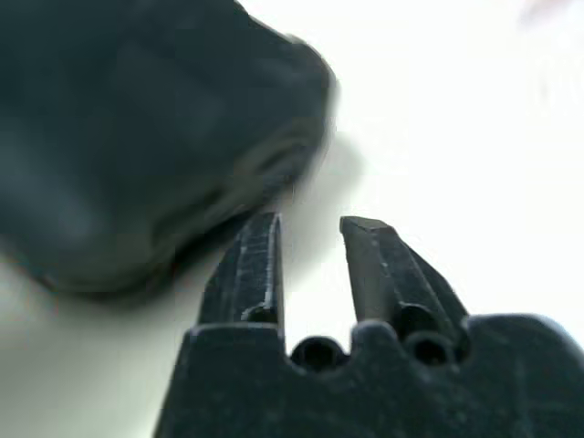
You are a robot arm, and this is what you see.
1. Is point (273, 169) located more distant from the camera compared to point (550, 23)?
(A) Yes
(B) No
(B) No
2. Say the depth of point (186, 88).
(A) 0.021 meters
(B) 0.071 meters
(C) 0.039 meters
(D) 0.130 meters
(D) 0.130 meters
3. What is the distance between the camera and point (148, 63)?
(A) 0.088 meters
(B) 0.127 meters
(B) 0.127 meters
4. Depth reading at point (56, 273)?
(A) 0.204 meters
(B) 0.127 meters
(B) 0.127 meters
